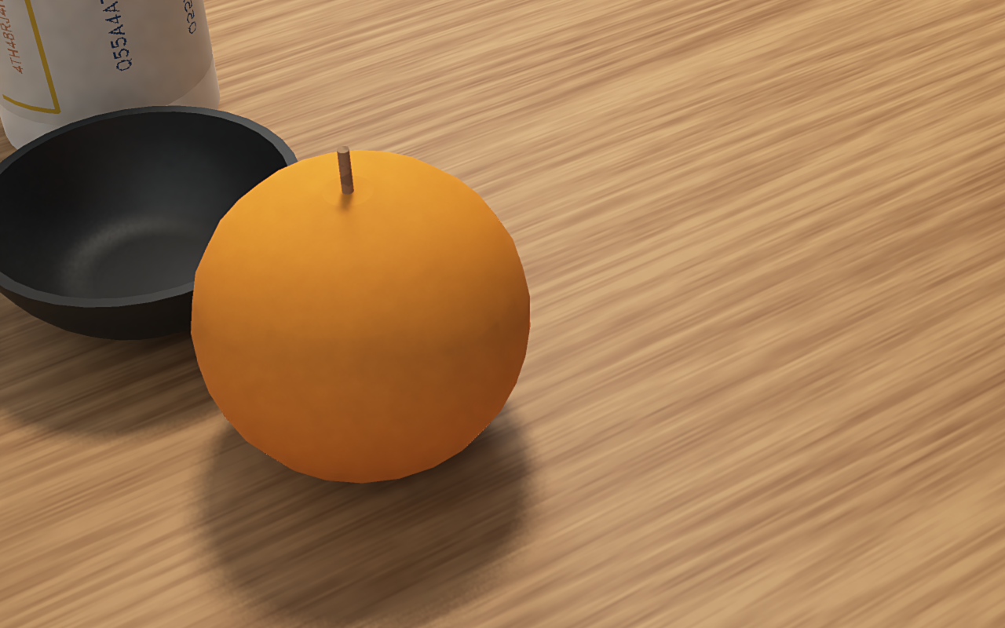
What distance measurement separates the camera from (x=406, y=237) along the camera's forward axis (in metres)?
0.275

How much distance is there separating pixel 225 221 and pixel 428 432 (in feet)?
0.205

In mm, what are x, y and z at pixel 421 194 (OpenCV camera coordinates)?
(-17, -25, 284)

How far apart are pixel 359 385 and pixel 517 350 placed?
0.039 meters

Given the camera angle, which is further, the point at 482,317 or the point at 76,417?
the point at 76,417

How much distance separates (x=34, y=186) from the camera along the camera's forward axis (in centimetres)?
36.6

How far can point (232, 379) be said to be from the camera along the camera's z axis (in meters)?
0.280

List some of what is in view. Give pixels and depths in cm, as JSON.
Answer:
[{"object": "bowl", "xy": [125, 214], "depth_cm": 38.0}]

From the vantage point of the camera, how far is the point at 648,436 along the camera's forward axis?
1.056 ft

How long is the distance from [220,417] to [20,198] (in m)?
0.087

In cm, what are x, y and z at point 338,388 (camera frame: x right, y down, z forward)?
(-3.2, 1.5, 27.1)

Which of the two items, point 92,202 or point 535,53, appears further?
point 535,53

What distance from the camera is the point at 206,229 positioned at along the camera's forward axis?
1.240 ft

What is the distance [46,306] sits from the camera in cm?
32.0

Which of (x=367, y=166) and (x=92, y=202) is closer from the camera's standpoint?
(x=367, y=166)

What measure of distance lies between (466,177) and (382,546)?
0.445ft

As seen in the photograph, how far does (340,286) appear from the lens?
0.269 metres

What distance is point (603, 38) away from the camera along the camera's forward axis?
457 millimetres
